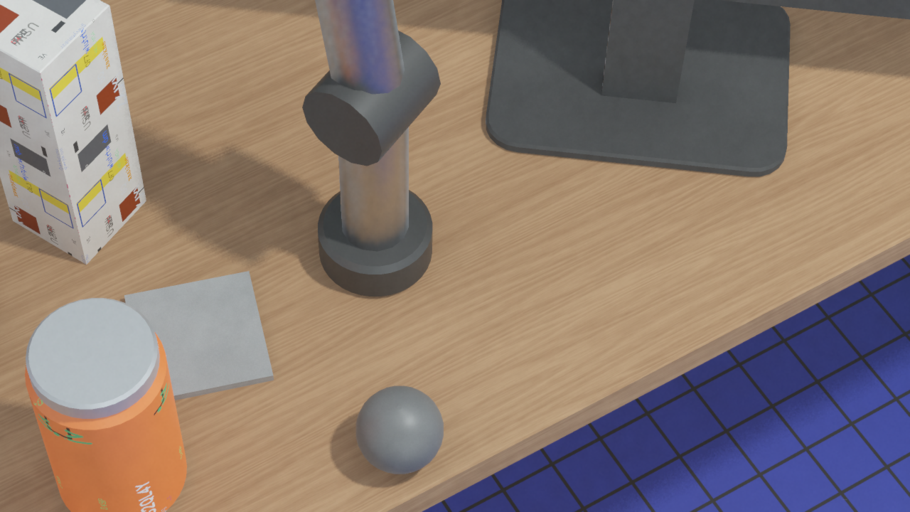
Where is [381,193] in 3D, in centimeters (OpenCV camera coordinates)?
(-4.8, -4.1, 126.8)

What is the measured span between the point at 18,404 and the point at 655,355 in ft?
1.40

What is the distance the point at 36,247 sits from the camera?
4.463 feet

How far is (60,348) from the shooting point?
113.4 cm

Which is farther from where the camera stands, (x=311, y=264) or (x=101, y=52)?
(x=311, y=264)

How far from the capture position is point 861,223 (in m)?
1.39

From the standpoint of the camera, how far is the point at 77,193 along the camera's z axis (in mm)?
1293

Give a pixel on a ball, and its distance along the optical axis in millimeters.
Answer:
(399, 429), 1222 millimeters

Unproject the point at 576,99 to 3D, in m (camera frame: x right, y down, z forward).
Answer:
(0.089, -0.115, 1.432)

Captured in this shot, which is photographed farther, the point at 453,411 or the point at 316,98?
the point at 453,411

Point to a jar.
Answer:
(106, 408)

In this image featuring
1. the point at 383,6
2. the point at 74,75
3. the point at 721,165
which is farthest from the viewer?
the point at 721,165

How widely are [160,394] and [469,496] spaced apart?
2.892 feet

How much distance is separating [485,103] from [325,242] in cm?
19.1

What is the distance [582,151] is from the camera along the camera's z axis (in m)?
1.41

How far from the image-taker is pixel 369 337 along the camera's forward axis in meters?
1.32

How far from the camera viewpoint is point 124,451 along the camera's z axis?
1.16 meters

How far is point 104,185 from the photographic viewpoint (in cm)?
132.0

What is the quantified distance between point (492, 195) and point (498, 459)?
208mm
